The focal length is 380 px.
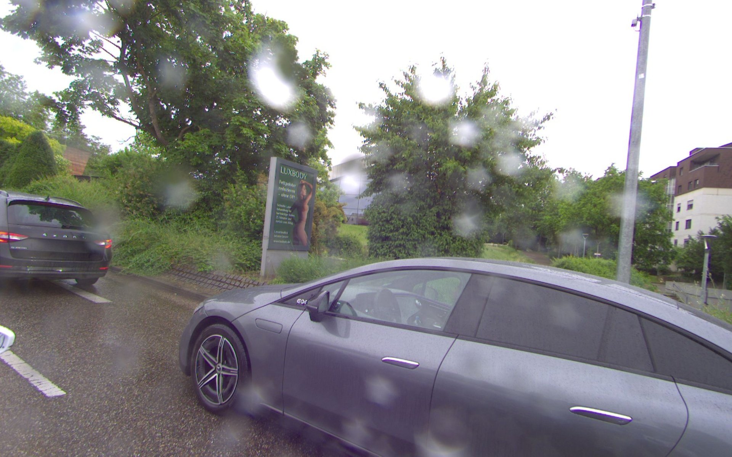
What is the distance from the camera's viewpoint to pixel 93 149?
219 feet

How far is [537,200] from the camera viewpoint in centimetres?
737

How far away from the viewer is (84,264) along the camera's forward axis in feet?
19.7

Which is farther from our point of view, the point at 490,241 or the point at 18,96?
the point at 18,96

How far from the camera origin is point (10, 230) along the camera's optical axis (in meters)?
5.30

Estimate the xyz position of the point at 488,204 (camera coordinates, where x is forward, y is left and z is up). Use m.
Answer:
(7.83, -2.52, 0.69)

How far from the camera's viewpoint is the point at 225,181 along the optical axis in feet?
37.6

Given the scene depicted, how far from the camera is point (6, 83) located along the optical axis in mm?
42346

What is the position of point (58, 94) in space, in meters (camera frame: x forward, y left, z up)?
(13.67, 11.24, 5.06)

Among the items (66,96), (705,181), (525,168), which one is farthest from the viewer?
(705,181)

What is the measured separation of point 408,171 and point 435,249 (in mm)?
1527

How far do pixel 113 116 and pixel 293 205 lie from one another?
921 cm

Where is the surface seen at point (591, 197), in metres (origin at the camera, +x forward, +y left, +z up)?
(39.18, -23.35, 4.09)

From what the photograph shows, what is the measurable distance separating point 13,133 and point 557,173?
49.3m

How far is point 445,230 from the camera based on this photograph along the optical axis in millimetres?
8233

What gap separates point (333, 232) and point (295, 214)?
90.5 inches

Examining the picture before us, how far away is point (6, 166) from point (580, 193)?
159 feet

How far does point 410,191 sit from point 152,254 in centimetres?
624

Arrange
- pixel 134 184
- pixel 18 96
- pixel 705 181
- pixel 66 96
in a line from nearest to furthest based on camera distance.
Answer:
1. pixel 134 184
2. pixel 66 96
3. pixel 18 96
4. pixel 705 181

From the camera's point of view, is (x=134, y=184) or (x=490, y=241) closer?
(x=490, y=241)

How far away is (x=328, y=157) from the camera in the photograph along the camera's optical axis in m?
24.2

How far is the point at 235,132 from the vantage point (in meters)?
10.2

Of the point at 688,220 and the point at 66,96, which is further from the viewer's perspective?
the point at 688,220
